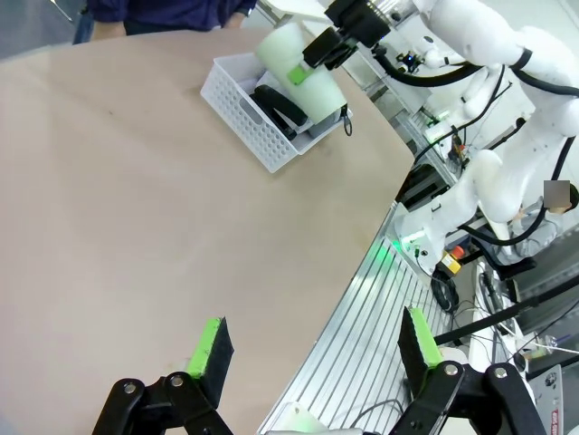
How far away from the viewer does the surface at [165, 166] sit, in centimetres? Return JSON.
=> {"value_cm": 41.5}
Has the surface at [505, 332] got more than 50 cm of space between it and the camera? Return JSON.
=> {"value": true}
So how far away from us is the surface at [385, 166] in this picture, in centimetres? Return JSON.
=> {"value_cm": 87.4}
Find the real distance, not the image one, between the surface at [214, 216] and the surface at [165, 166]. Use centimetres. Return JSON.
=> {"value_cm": 9.8}
